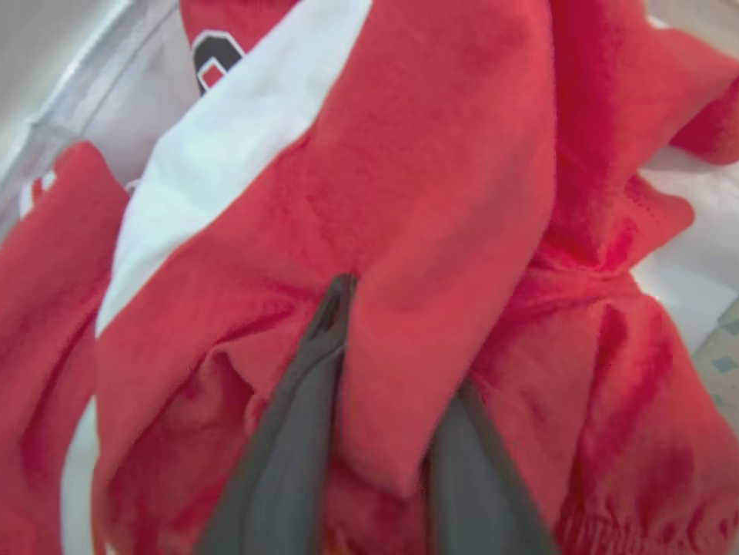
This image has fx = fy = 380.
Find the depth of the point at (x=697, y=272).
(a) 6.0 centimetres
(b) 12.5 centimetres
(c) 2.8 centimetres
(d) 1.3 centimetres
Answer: (b) 12.5 centimetres
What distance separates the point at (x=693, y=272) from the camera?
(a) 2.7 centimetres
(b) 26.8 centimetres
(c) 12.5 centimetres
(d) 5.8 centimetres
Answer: (c) 12.5 centimetres
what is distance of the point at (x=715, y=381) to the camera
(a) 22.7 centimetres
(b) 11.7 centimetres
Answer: (b) 11.7 centimetres
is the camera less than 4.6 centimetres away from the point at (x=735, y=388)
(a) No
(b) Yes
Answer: (a) No
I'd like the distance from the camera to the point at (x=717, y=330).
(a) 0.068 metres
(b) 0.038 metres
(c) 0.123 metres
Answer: (c) 0.123 metres
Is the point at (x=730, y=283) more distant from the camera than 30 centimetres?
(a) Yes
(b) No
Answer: (b) No
